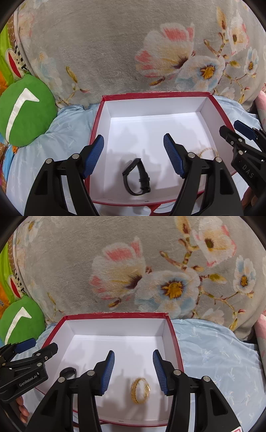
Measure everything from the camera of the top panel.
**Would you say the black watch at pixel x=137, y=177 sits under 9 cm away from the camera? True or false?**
False.

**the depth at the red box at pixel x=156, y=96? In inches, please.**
Around 10.5 in.

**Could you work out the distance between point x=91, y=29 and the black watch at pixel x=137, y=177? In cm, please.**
Around 37.5 cm.

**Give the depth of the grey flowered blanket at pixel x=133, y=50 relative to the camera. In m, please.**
Around 0.244 m.

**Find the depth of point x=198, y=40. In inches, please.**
Around 8.0 in.

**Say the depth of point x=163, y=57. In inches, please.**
Around 10.1 in.

